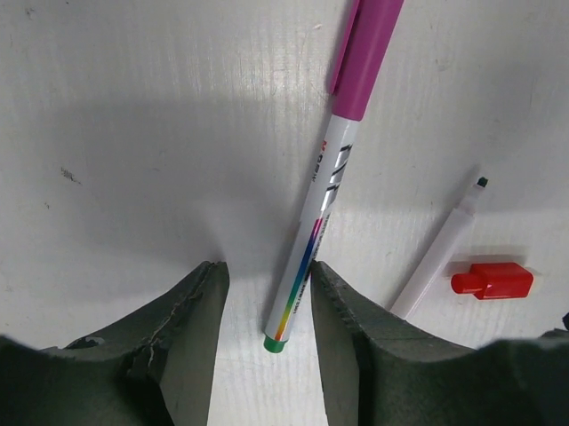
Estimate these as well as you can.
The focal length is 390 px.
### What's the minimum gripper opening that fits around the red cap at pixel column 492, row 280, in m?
A grasp on the red cap at pixel column 492, row 280 requires a jaw opening of about 0.015 m.

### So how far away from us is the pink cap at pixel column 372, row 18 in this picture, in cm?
From the viewpoint of this photo, the pink cap at pixel column 372, row 18 is 11.7 cm away.

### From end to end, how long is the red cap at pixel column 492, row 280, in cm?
At full length, the red cap at pixel column 492, row 280 measures close to 3.5 cm.

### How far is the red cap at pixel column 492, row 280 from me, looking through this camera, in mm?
In camera coordinates, the red cap at pixel column 492, row 280 has a depth of 165 mm.

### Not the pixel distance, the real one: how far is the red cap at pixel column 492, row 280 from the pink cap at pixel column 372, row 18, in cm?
The vector from the red cap at pixel column 492, row 280 to the pink cap at pixel column 372, row 18 has a length of 11.9 cm.

